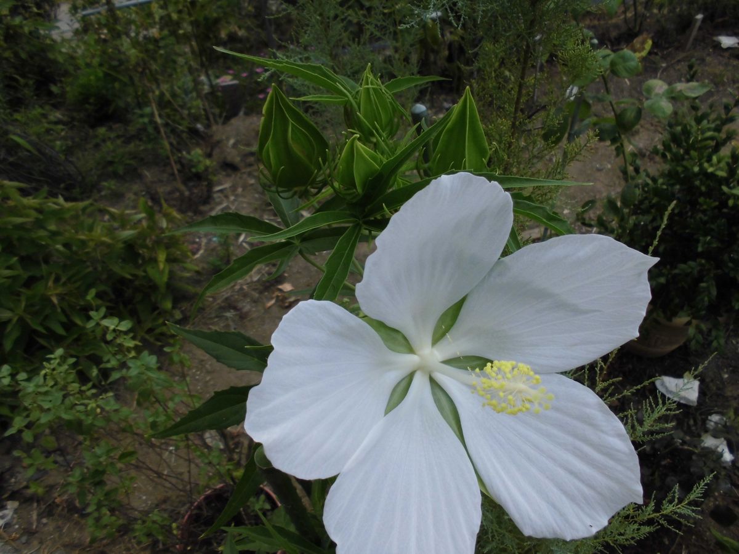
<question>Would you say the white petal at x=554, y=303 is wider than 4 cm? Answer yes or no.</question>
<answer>yes</answer>
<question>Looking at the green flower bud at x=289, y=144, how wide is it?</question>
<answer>about 3 cm</answer>
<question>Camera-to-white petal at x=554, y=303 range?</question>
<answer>about 29 cm</answer>
